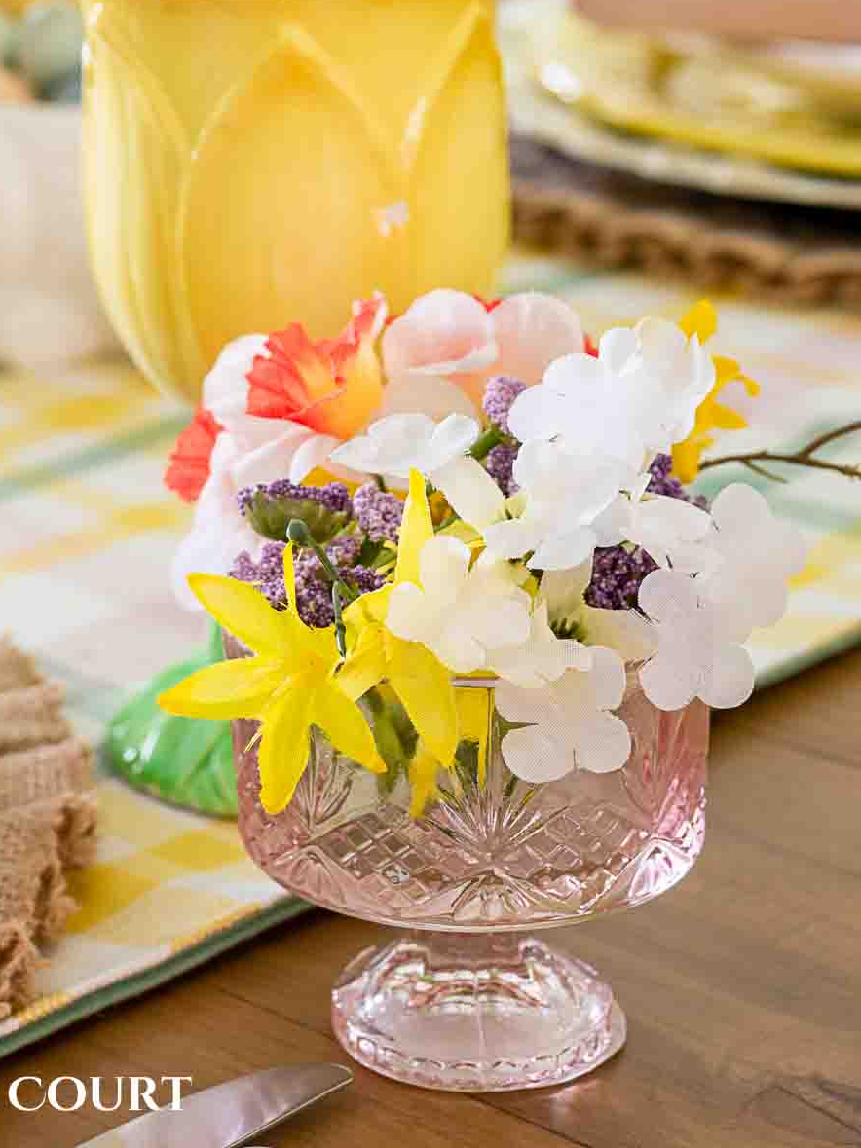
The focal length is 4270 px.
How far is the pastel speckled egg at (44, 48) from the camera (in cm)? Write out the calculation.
Endpoints: (49, 0), (48, 84)
Actual size ≈ 2.4 cm
Apparent size = √((49 - 48)² + (84 - 0)²) = 84 px
Distance from the camera = focal length × actual size / apparent size = 4270 × 2.4 / 84 = 122.0 cm
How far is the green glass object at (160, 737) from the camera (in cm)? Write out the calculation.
Endpoints: (212, 627), (212, 818)
Actual size ≈ 4.4 cm
Apparent size = 818 - 627 = 191 px
Distance from the camera = focal length × actual size / apparent size = 4270 × 4.4 / 191 = 98.4 cm
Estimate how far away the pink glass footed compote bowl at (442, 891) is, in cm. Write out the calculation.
Endpoints: (240, 837), (705, 837)
Actual size ≈ 9.3 cm
Apparent size = 705 - 240 = 465 px
Distance from the camera = focal length × actual size / apparent size = 4270 × 9.3 / 465 = 85.4 cm
